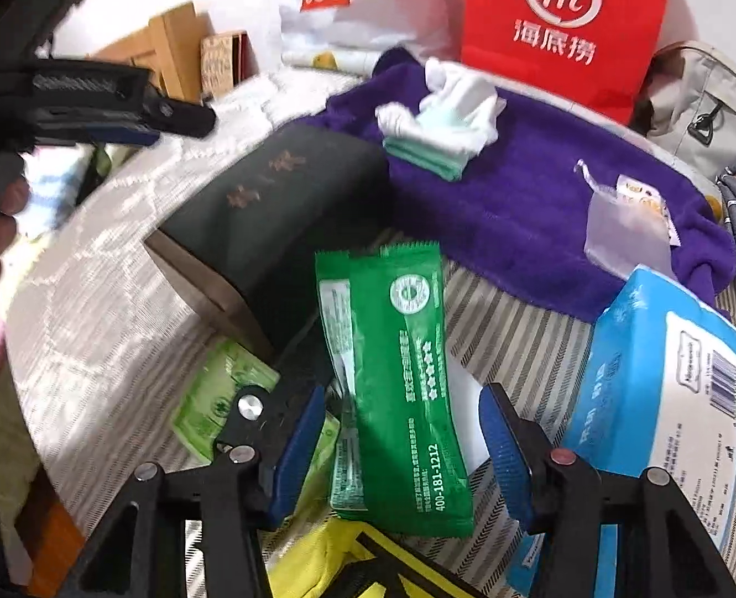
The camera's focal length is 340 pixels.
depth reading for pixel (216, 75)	26 inches
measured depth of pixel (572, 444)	5 inches
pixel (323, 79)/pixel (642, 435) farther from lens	pixel (323, 79)
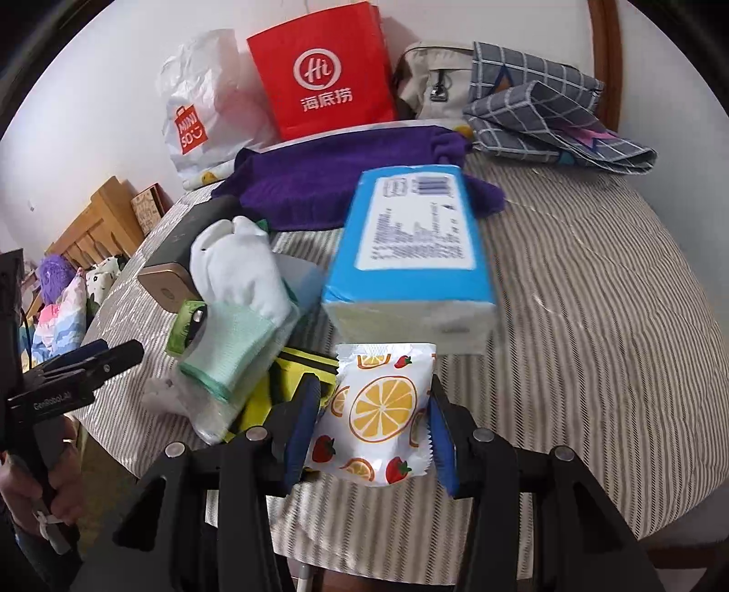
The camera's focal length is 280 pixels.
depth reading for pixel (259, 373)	6 inches
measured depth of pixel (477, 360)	7 inches
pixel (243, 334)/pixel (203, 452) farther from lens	pixel (243, 334)
